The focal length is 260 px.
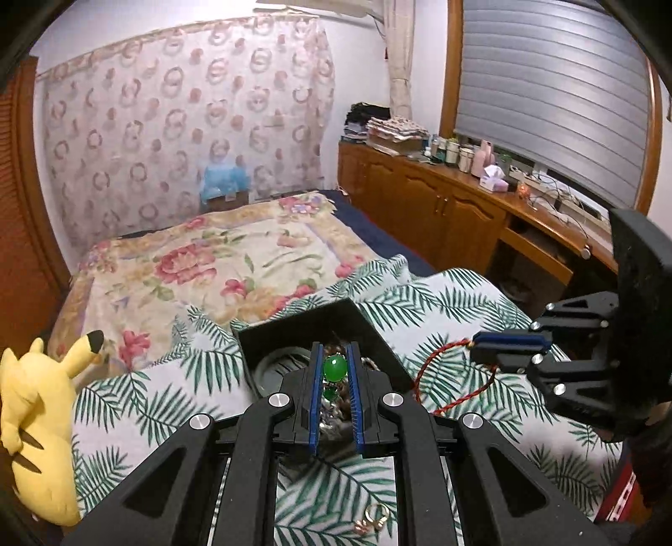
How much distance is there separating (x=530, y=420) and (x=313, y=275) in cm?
73.9

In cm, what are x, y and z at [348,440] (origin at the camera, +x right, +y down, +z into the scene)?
(1.2, 14.6, 21.4)

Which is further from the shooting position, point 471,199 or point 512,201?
point 471,199

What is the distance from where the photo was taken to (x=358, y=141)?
6.067ft

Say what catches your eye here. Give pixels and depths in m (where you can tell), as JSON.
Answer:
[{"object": "floral bed", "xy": [219, 261], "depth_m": 0.914}, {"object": "green stone pendant", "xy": [335, 370], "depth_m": 0.118}, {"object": "palm-leaf cloth", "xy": [441, 303], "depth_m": 0.370}, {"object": "box", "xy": [294, 330], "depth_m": 0.268}, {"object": "yellow plush toy", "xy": [38, 420]}]

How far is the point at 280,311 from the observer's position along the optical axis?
2.291ft

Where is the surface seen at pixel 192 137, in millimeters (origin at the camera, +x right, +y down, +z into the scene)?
(-1003, -1044, 1390)

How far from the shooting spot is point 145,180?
1.350 m

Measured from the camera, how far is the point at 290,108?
5.220ft

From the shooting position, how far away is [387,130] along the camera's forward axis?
4.805 ft

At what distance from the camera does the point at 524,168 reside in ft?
3.895

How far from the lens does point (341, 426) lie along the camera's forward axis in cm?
17.7

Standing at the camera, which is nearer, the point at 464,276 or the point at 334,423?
the point at 334,423

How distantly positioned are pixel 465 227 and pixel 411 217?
1.368ft

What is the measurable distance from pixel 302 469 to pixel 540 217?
1.333 meters

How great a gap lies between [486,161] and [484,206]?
1.118 ft

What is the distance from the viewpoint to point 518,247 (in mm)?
987
